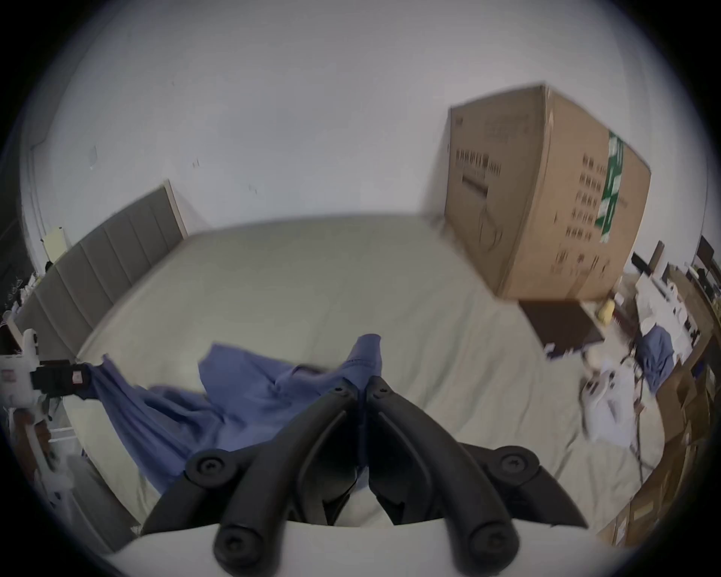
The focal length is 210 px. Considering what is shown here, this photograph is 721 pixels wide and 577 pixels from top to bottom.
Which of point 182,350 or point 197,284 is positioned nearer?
point 182,350

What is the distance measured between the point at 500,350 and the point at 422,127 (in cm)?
86.1

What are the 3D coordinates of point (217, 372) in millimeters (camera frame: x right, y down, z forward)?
(-273, 161, 332)

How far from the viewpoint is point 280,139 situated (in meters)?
0.75

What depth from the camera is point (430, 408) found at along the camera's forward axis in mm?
286

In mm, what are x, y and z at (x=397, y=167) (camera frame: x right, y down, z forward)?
(162, -526, 821)

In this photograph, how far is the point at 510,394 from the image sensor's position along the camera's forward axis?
279mm

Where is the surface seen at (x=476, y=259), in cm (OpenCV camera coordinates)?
(35.9, -9.1, 59.3)

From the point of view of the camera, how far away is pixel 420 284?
0.52 meters

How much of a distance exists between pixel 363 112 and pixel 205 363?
98.6 centimetres

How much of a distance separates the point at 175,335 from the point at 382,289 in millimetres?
558

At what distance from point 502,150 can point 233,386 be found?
0.76 meters

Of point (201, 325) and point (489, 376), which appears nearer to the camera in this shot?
point (489, 376)

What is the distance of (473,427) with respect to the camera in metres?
0.25

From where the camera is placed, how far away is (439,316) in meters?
0.43

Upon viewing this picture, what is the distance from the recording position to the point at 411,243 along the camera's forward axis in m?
0.69

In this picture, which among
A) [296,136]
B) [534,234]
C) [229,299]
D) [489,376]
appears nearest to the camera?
[489,376]

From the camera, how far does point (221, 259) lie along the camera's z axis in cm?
70.3

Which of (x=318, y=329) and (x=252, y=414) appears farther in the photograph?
(x=318, y=329)

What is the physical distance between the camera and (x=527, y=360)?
32.3 centimetres

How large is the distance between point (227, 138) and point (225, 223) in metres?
0.47

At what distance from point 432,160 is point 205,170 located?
112.5cm

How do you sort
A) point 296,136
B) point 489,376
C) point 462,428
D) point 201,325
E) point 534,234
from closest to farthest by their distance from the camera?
point 462,428, point 489,376, point 534,234, point 201,325, point 296,136
